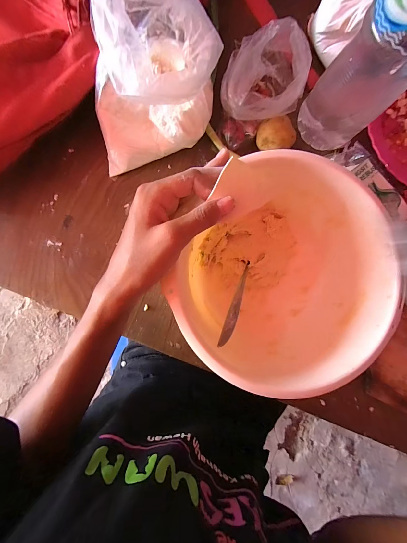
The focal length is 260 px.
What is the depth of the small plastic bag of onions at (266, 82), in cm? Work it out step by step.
Edge pixels: (290, 17), (228, 146)
Real size ~ 17.8 cm
Apparent size = sqrt((290 - 228)**2 + (146 - 17)**2) = 143 px
Depth = focal length * real size / apparent size = 260 * 17.8 / 143 = 32.4 cm
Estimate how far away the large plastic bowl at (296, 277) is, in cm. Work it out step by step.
Edge pixels: (282, 149), (282, 398)
Real size ~ 29.7 cm
Apparent size = 398 - 149 = 249 px
Depth = focal length * real size / apparent size = 260 * 29.7 / 249 = 31.0 cm
